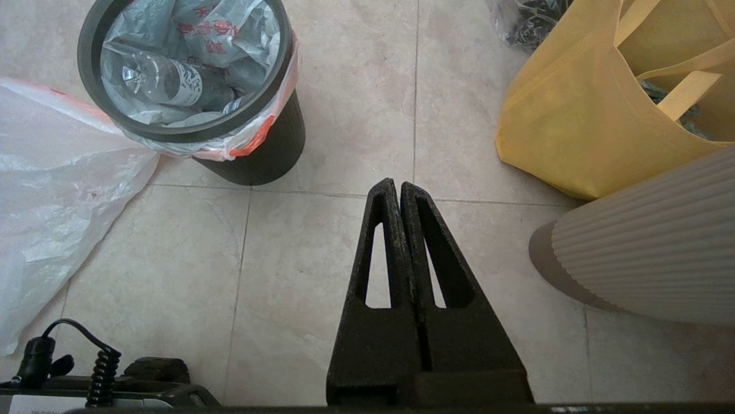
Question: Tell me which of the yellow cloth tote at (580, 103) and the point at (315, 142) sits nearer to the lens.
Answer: the yellow cloth tote at (580, 103)

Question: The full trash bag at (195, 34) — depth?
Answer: 538 mm

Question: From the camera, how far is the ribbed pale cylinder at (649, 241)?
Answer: 394 mm

